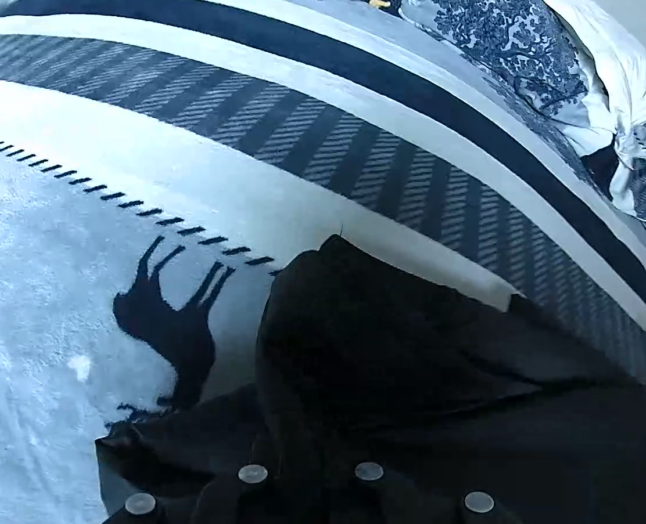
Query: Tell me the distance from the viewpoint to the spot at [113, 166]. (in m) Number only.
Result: 0.187
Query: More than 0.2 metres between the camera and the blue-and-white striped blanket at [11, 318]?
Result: Nope.
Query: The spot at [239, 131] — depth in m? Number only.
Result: 0.235
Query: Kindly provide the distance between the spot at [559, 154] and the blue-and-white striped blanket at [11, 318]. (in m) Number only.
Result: 0.671
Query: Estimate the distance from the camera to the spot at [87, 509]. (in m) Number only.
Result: 0.096
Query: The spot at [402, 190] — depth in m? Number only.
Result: 0.258
